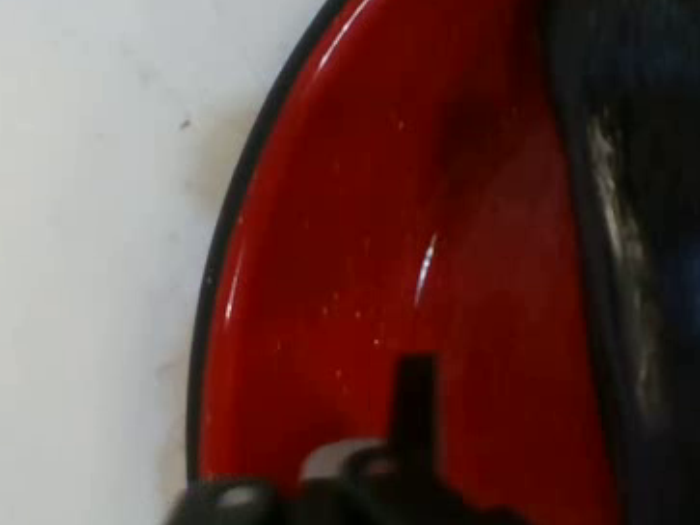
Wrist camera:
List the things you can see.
I can see a red dish with a black rim, a dark shiny object, a white surface and part of my gripper.
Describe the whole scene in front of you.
A glossy red dish with a black rim fills much of the view, resting on a white surface with a few faint brownish marks. A dark, shiny object runs down the right side, and blurry dark parts of my gripper show at the bottom.
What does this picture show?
It shows a close view of a shiny red dish with a black rim on a white surface, with a dark glossy object on the right and part of my gripper at the bottom.
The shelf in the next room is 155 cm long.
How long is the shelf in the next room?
The shelf in the next room is 155 cm long.
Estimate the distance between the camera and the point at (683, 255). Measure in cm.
18.9 centimetres.
